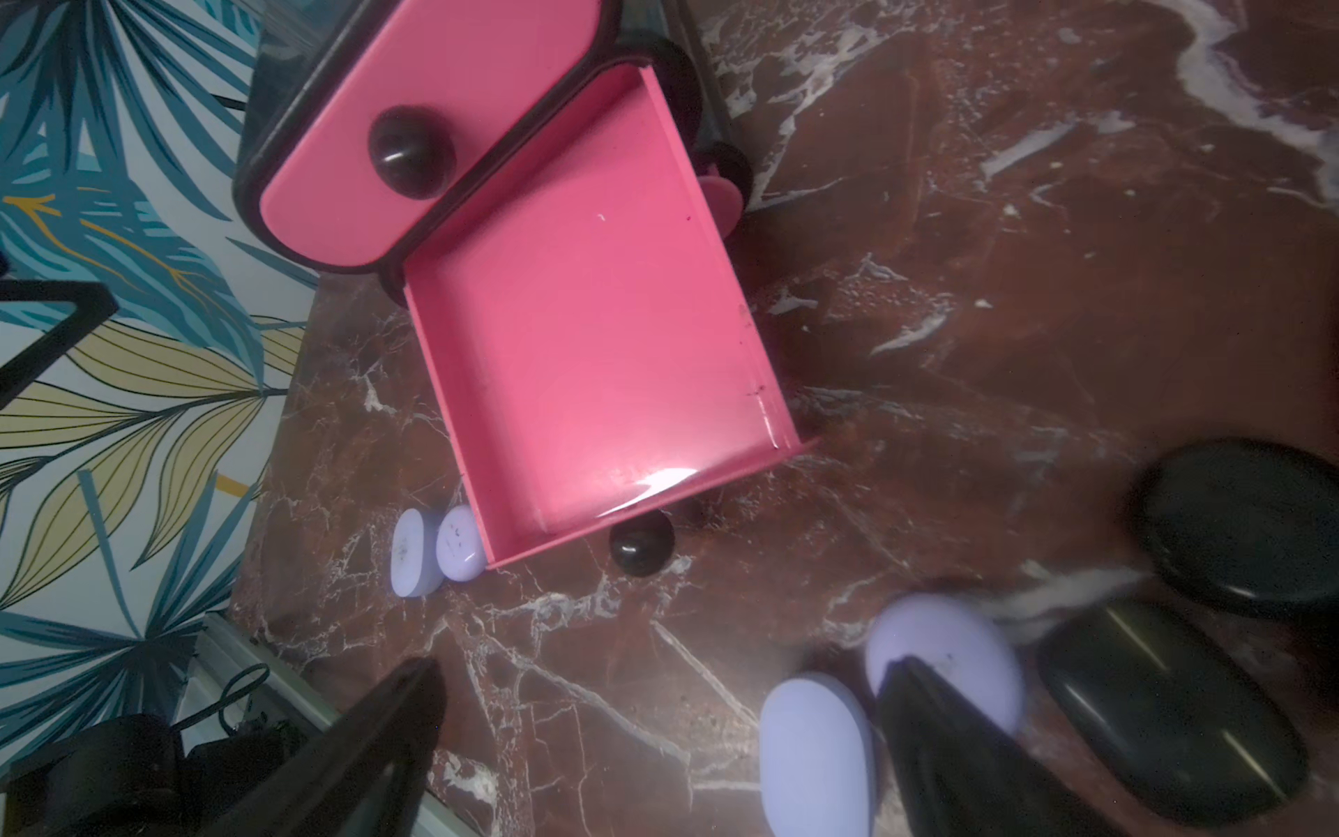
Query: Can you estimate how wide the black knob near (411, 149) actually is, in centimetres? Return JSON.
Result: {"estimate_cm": 2.9}
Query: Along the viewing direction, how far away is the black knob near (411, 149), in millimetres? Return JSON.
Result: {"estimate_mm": 174}
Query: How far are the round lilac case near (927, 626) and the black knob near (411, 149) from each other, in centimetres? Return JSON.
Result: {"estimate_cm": 25.0}
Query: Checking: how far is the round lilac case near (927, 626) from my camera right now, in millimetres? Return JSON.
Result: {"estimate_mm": 171}
